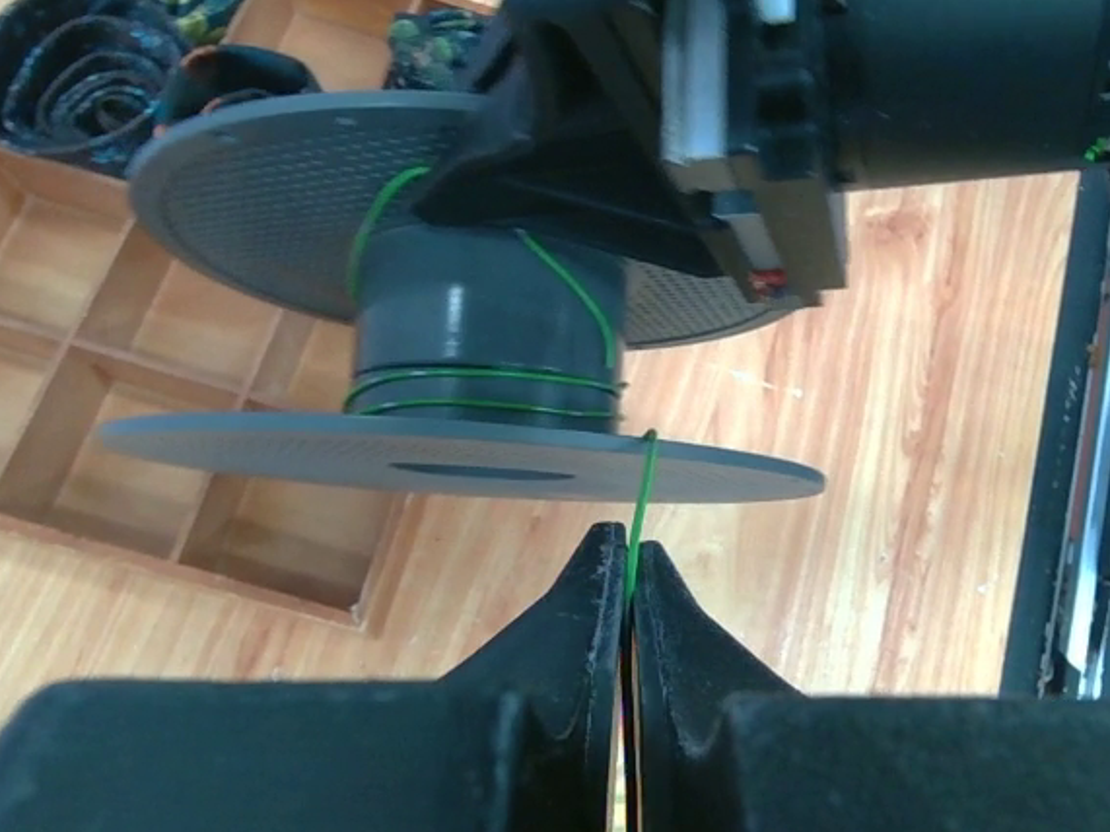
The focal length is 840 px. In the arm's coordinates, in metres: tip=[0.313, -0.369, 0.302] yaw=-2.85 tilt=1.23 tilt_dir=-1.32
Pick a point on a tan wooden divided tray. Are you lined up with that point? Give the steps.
Tan wooden divided tray: pixel (41, 329)
Spot straight below the gripper: (572, 679)
Offset right in the picture ≈ -0.256 m
Offset up in the picture ≈ 0.146 m
Picture right, in the arm's axes = (cos(yaw), sin(yaw)) = (cos(-2.85), sin(-2.85)) = (-0.958, -0.287)
Picture up, in the arm's axes = (-sin(yaw), cos(yaw)) = (0.287, -0.958)
Move = offset right × picture right + offset up × picture up = -0.256 × (-0.958, -0.287) + 0.146 × (0.287, -0.958) = (0.287, -0.066) m
New position = tip + move = (0.313, -0.369) + (0.287, -0.066) = (0.600, -0.435) m
Distance to move = √(0.287² + (-0.066)²) = 0.294 m
Lined up (within 0.02 m)? 0.294 ≥ 0.02, so no
